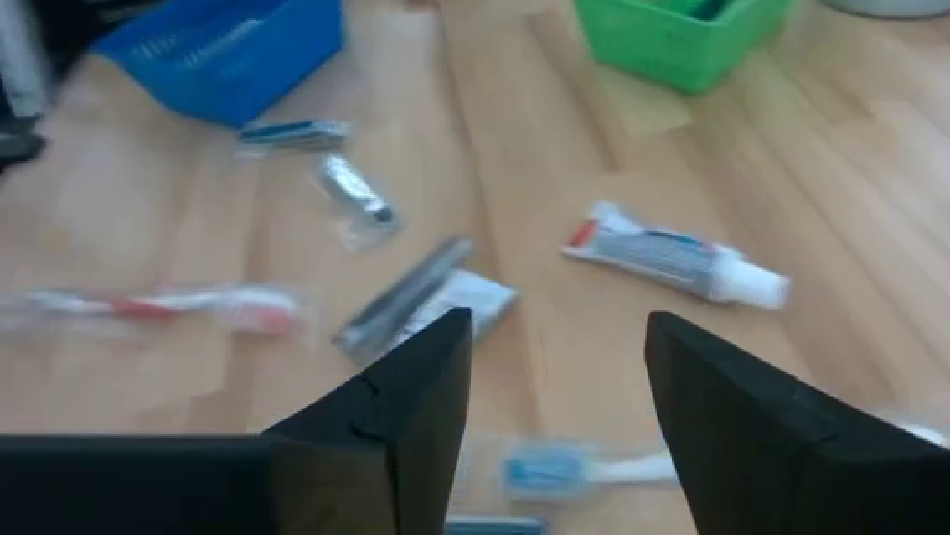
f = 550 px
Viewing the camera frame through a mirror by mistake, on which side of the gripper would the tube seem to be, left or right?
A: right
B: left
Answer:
B
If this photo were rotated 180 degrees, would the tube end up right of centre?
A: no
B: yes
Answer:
A
